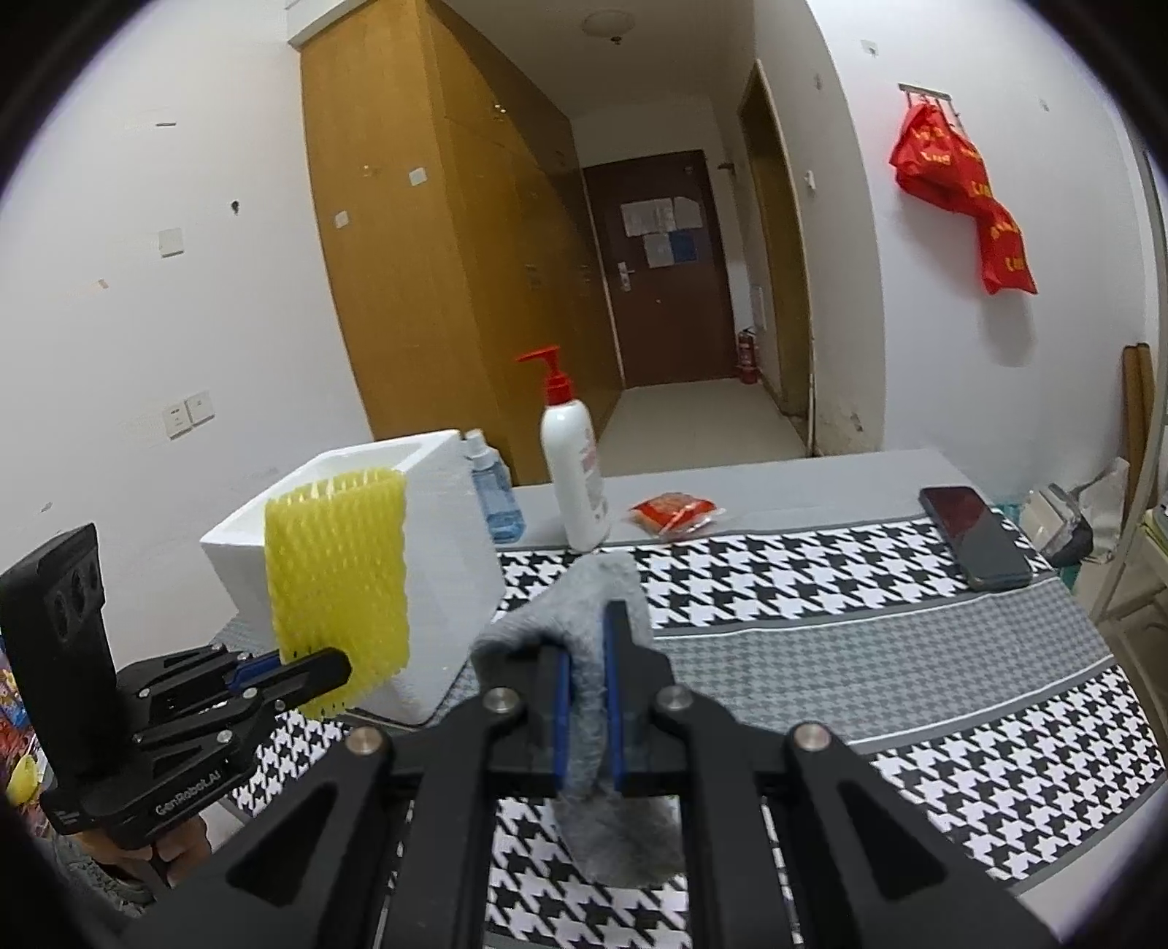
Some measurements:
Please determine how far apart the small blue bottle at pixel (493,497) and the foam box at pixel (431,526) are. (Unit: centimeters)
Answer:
Approx. 17.4 cm.
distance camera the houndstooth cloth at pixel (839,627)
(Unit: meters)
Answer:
Approx. 0.283 m.
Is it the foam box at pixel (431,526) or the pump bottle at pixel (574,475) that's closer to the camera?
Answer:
The foam box.
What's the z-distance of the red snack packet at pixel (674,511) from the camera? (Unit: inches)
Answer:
Approx. 17.1 in.
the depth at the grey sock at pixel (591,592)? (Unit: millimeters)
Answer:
Approx. 112 mm.
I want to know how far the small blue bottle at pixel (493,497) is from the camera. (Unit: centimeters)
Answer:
Approx. 48.1 cm.
